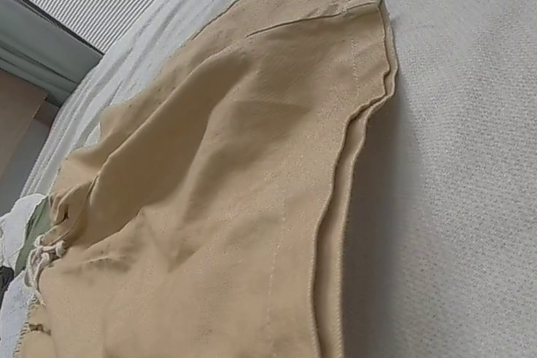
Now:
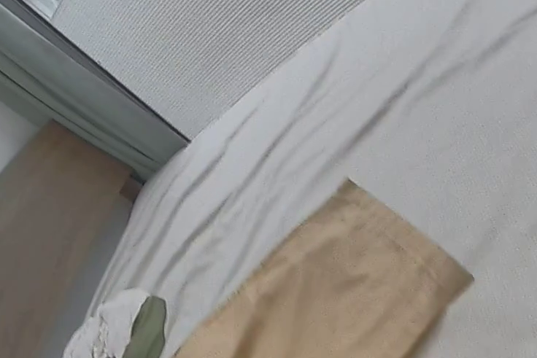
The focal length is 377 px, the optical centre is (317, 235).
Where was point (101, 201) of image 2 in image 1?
[14, 128]
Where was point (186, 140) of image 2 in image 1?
[102, 54]
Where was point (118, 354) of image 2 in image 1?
[12, 261]
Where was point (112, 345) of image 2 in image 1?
[8, 253]
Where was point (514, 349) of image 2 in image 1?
[410, 89]
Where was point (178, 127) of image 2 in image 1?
[95, 44]
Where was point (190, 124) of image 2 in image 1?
[106, 38]
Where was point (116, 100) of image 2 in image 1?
[25, 17]
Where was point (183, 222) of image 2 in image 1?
[87, 121]
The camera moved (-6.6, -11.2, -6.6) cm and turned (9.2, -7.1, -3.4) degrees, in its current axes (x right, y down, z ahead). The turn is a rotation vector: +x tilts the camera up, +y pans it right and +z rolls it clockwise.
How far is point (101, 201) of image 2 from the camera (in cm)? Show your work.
In image 1: (14, 128)
Lens distortion: too large to triangulate
Depth ≈ 125.4 cm
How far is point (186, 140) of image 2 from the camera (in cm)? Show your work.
In image 1: (102, 54)
Lens distortion: too large to triangulate
Depth ≈ 141.5 cm
